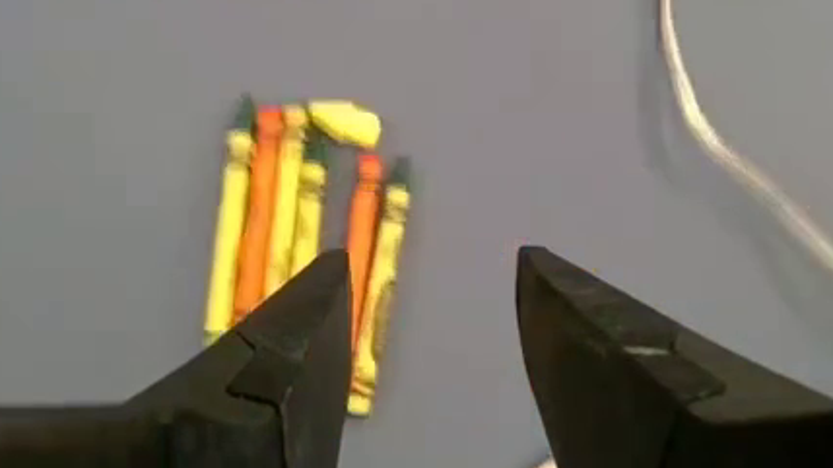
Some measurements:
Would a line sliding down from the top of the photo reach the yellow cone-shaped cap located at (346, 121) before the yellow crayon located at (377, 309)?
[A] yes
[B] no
[A]

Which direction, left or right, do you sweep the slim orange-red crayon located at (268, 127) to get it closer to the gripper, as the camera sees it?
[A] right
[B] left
[A]

